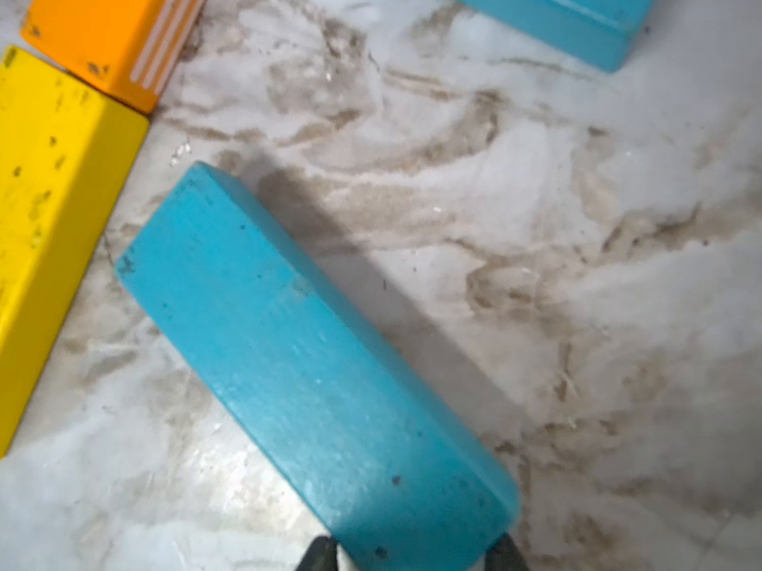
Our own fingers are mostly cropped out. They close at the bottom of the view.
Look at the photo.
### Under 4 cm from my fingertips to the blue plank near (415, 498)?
yes

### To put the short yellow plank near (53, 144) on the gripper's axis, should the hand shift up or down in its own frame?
up

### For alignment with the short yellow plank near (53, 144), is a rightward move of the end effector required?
no

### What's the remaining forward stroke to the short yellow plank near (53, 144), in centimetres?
4.2

